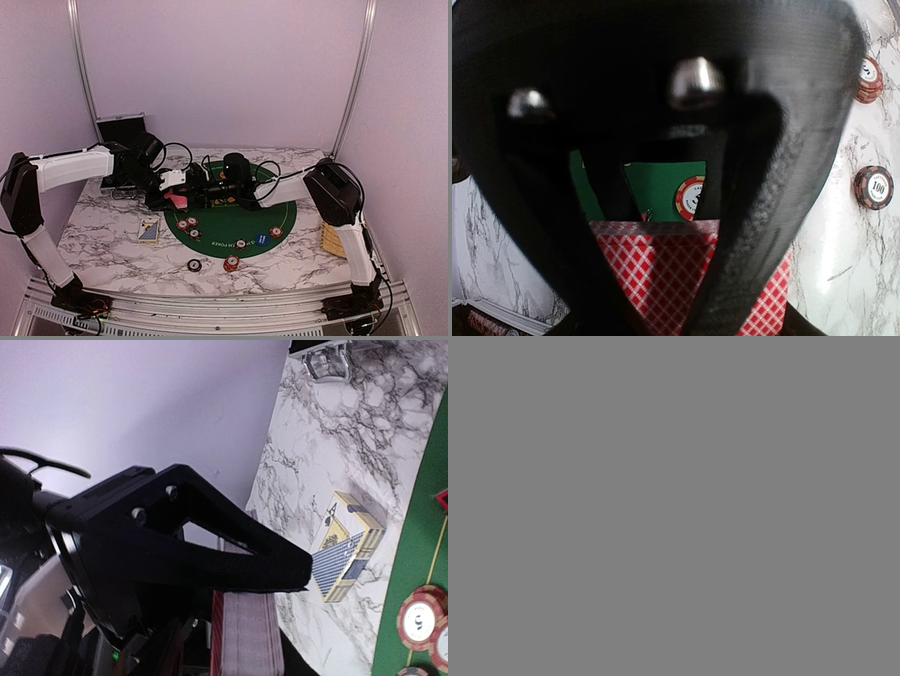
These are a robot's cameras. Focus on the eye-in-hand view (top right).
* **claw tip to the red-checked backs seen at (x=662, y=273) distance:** 0.038 m
